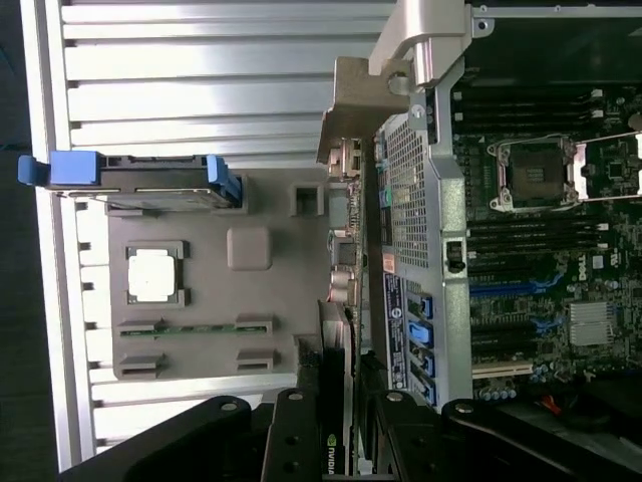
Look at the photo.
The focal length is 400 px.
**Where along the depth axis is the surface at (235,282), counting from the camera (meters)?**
0.40 m

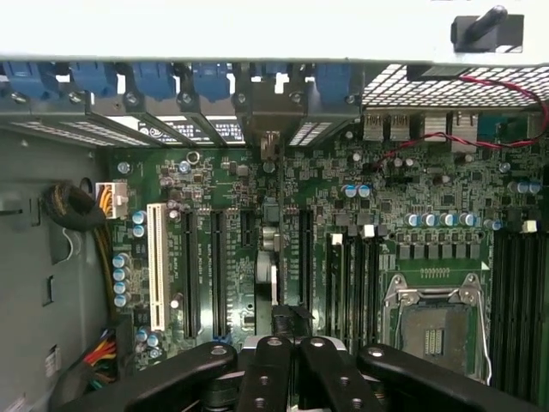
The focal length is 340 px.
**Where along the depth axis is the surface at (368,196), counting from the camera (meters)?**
0.24 m

